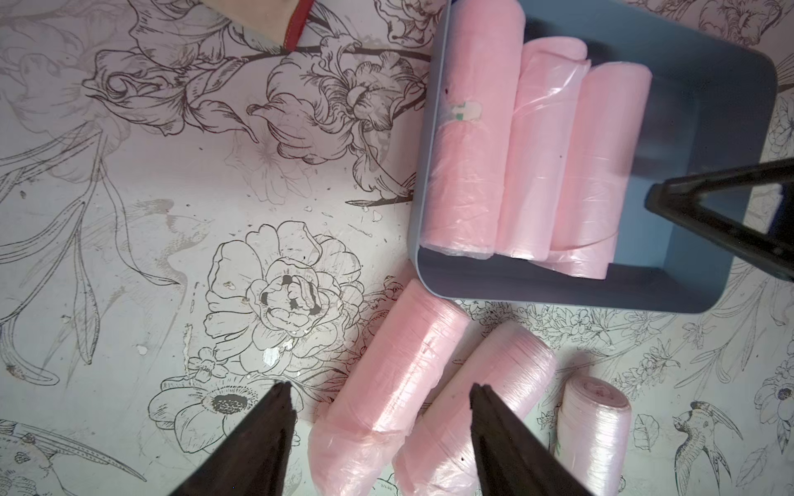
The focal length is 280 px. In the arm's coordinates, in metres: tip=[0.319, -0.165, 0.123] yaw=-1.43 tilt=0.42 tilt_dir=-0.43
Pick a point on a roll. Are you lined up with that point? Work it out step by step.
Roll: pixel (357, 438)
Spot straight below the gripper: (348, 297)
Gap right in the picture ≈ -0.001 m
Gap up in the picture ≈ -0.070 m
Picture right, in the arm's axes = (cos(yaw), sin(yaw)) = (cos(-1.43), sin(-1.43)) = (0.140, -0.990)
Picture up, in the arm's axes = (-sin(yaw), cos(yaw)) = (0.990, 0.140)
Move = gap right × picture right + gap up × picture up = -0.001 × (0.140, -0.990) + (-0.070) × (0.990, 0.140) = (-0.069, -0.009) m
Goal = tip + move = (0.319, -0.165) + (-0.069, -0.009) = (0.250, -0.174) m
Length of the move = √((-0.069)² + (-0.009)²) = 0.070 m
Lined up (within 0.02 m)? 0.070 ≥ 0.02, so no
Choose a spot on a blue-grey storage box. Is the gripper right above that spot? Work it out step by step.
Blue-grey storage box: pixel (712, 88)
Spot straight below the gripper: (348, 297)
Gap right in the picture ≈ 0.304 m
Gap up in the picture ≈ 0.151 m
Picture right, in the arm's axes = (cos(yaw), sin(yaw)) = (cos(-1.43), sin(-1.43)) = (0.140, -0.990)
Picture up, in the arm's axes = (-sin(yaw), cos(yaw)) = (0.990, 0.140)
Move = gap right × picture right + gap up × picture up = 0.304 × (0.140, -0.990) + 0.151 × (0.990, 0.140) = (0.192, -0.280) m
Goal = tip + move = (0.319, -0.165) + (0.192, -0.280) = (0.511, -0.445) m
Length of the move = √(0.192² + (-0.280)²) = 0.340 m
Lined up (within 0.02 m)? 0.340 ≥ 0.02, so no
